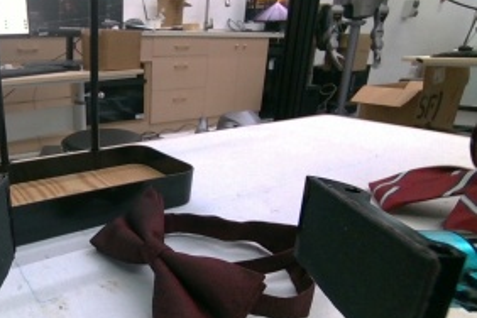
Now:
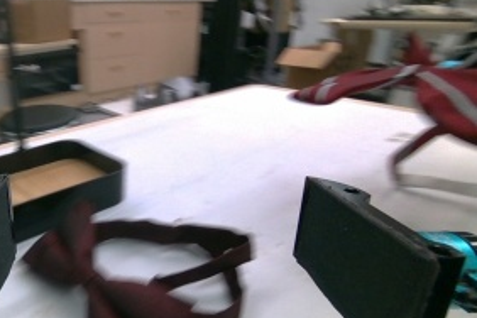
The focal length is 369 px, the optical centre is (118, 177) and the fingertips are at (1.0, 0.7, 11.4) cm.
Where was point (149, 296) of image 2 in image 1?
[219, 269]
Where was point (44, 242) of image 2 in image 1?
[115, 224]
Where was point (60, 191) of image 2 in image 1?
[128, 184]
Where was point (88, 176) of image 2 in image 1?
[155, 175]
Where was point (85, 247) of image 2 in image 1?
[154, 228]
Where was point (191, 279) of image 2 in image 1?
[257, 270]
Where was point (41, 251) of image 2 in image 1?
[112, 230]
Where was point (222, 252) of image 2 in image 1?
[287, 249]
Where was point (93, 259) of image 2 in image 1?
[162, 239]
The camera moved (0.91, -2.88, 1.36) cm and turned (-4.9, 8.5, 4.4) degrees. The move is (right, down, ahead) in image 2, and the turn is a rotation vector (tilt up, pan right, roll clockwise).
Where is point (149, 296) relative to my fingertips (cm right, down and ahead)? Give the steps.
Match in image 1: (219, 269)
Lens distortion: small
With the camera's turn undone = (219, 269) rotated by (4.9, -8.5, -4.4) degrees = (166, 228)
Shift in y = 228 − 296 = -68 px
Pixels from centre = 228 − 177 = 51 px
Depth = (focal length × move down − pixels from centre × move ahead) / shift = (369 × (-2.88) − 51 × 1.36) / (-68) = (-1062.72 − 69.36) / (-68) = -1132.08 / (-68) = 16.6 cm
Right of the camera = (x − centre x) × depth / focal length = (149 − 118) × 16.6 / 369 = 1.4 cm
Down from the camera = (y − centre y) × depth / focal length = (296 − 177) × 16.6 / 369 = 5.4 cm
From the fingertips = (right, down, depth) − fingertips = (1.4, 5.4, 16.6) − (1.0, 0.7, 11.4) = (0.4, 4.7, 5.2) cm
Between the fingers? no
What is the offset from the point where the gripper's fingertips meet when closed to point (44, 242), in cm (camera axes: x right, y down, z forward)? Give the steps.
Match in image 1: (115, 224)
Lens distortion: small
With the camera's turn undone = (115, 224) rotated by (4.9, -8.5, -4.4) degrees = (62, 195)
Shift in y = 195 − 242 = -47 px
Pixels from centre = 195 − 177 = 18 px
Depth = (focal length × move down − pixels from centre × move ahead) / shift = (369 × (-2.88) − 18 × 1.36) / (-47) = (-1062.72 − 24.48) / (-47) = -1087.2 / (-47) = 23.1 cm
Right of the camera = (x − centre x) × depth / focal length = (44 − 118) × 23.1 / 369 = -4.6 cm
Down from the camera = (y − centre y) × depth / focal length = (242 − 177) × 23.1 / 369 = 4.1 cm
From the fingertips = (right, down, depth) − fingertips = (-4.6, 4.1, 23.1) − (1.0, 0.7, 11.4) = (-5.6, 3.4, 11.7) cm
Between the fingers? no
